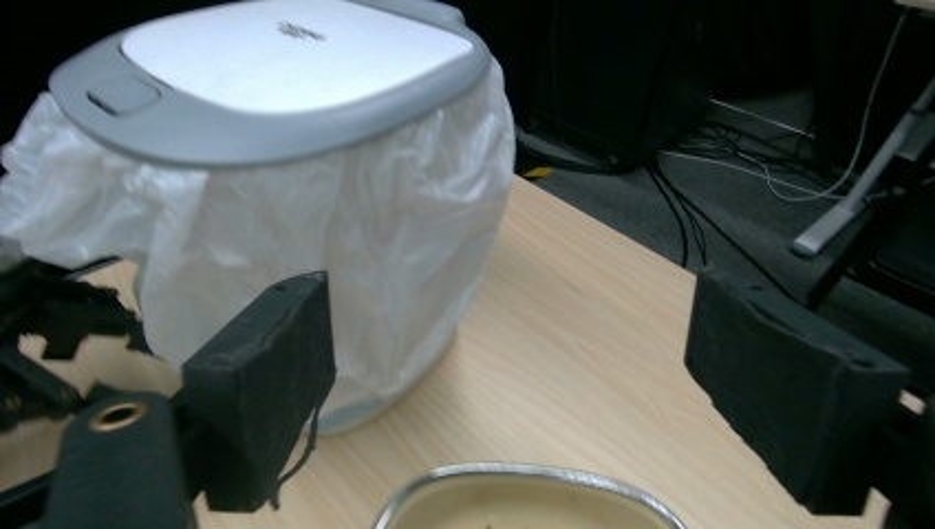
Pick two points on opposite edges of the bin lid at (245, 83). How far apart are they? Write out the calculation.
Physical span ≈ 20.7 cm
Endpoints: (60, 106), (487, 53)
Apparent span = √((487 − 60)² + (106 − 53)²) = 430 px
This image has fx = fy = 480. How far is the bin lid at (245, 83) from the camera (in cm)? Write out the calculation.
Distance = focal length × physical span / apparent span = 480 × 20.7 / 430 = 23.1 cm
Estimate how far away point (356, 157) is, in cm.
20.5
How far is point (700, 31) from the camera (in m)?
1.552
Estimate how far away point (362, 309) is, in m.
0.253
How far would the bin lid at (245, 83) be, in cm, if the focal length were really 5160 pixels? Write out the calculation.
Distance = focal length × physical span / apparent span = 5160 × 20.7 / 430 = 248.4 cm
